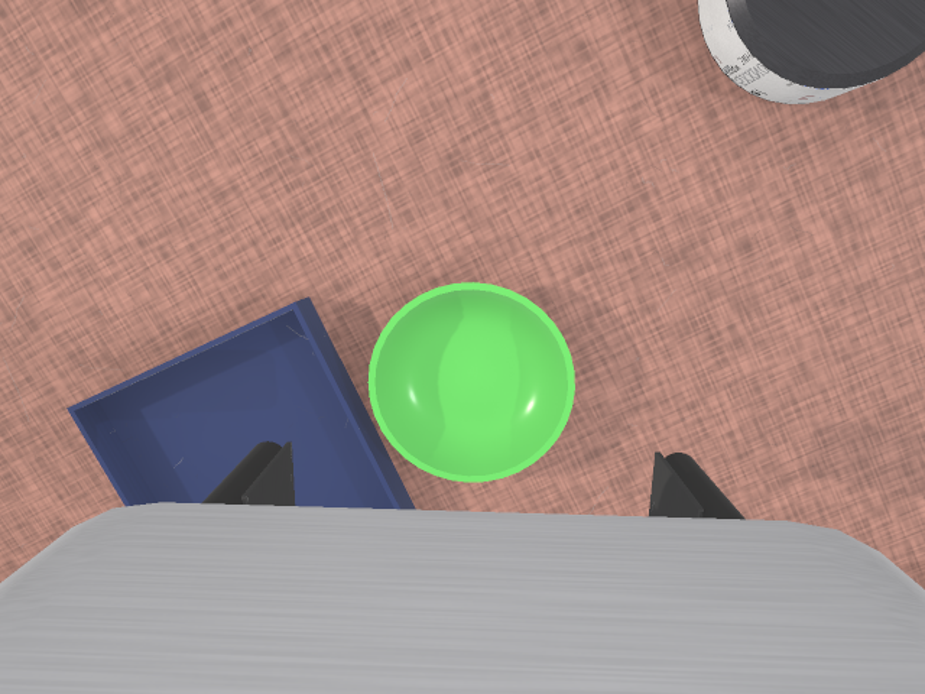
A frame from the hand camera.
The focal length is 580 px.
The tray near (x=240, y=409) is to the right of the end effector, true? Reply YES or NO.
NO.

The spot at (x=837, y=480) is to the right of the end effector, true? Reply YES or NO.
YES.

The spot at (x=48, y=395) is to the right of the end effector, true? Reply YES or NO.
NO.

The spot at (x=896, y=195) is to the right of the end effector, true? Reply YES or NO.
YES.

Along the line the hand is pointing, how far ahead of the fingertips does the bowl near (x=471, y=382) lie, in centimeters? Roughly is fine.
12 centimeters.

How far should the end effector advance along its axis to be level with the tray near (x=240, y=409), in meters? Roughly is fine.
0.12 meters.

